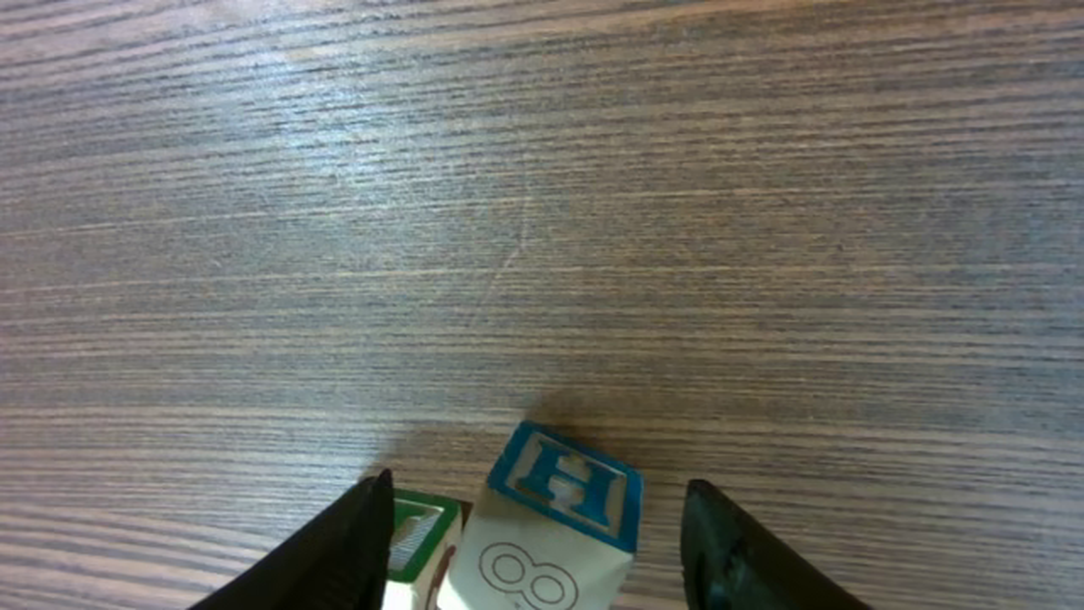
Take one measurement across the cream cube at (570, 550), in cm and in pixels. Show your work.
Physical span ≈ 2.9 cm
Edges: (473, 510), (626, 574)
Span in pixels = √((626 − 473)² + (574 − 510)²) = 166 px
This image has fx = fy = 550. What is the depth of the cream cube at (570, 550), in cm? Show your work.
Depth = focal length × physical span / span in pixels = 550 × 2.9 / 166 = 9.6 cm
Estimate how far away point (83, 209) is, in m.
0.141
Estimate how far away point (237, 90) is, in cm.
12.5
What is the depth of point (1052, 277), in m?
0.100
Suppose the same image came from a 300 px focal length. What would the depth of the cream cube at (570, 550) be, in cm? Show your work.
Depth = focal length × physical span / span in pixels = 300 × 2.9 / 166 = 5.2 cm
